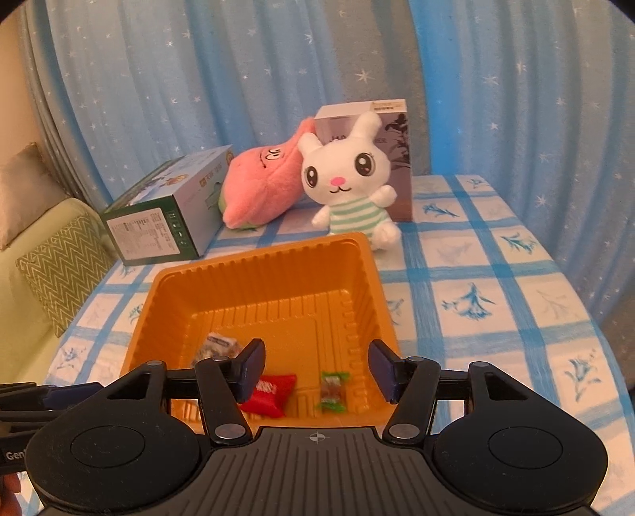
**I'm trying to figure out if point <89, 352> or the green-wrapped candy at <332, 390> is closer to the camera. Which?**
The green-wrapped candy at <332, 390> is closest.

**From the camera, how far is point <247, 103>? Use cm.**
It's roughly 63.4 centimetres from the lens.

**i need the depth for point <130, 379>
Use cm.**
Close to 7.3 centimetres.

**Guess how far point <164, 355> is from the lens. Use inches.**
Point <164, 355> sits about 12.1 inches away.

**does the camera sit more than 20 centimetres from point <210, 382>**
no

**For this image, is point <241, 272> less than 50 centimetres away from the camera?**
yes

